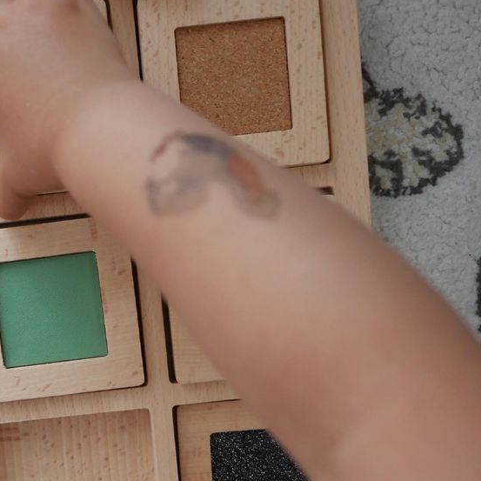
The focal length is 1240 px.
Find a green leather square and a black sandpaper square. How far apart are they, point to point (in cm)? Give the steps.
Green leather square: at (50, 310), depth ≈ 46.0 cm
Black sandpaper square: at (256, 480), depth ≈ 47.8 cm
Difference across the image ≈ 10.2 cm
Depth difference = 47.8 - 46.0 = 1.8 cm
Straight-line distance = √(difference across the image² + depth difference²) = √(10.2² + 1.8²) = 10.4 cm
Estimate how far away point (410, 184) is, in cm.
49.1
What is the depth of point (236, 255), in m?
0.34
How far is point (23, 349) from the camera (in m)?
0.46
